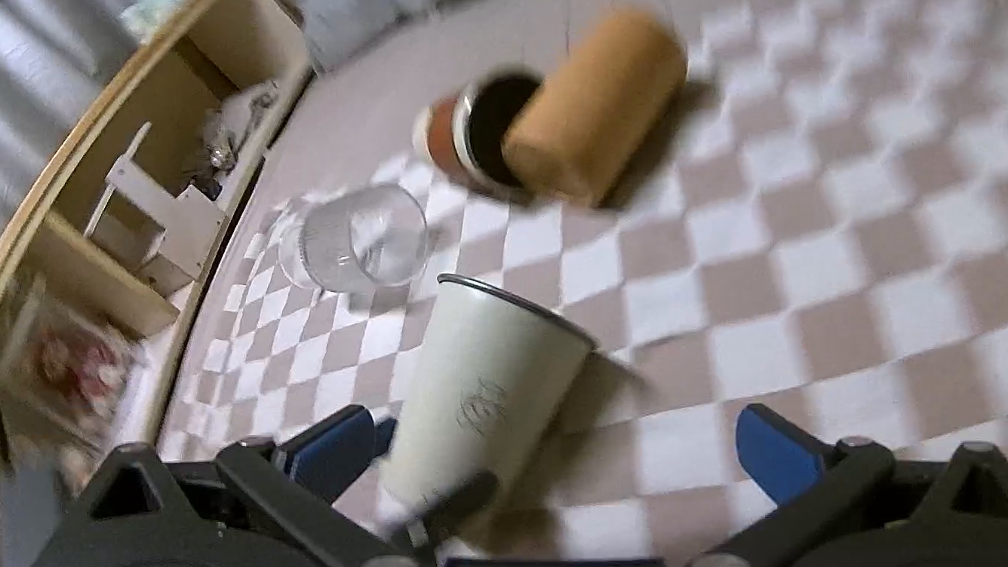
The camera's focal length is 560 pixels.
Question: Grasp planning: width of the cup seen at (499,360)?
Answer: Around 2.4 in, I'd say.

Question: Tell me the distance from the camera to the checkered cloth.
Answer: 9.9 in.

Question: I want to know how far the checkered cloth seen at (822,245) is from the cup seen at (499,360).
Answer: approx 6.3 in

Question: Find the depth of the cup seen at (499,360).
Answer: Looks like 8.8 in.

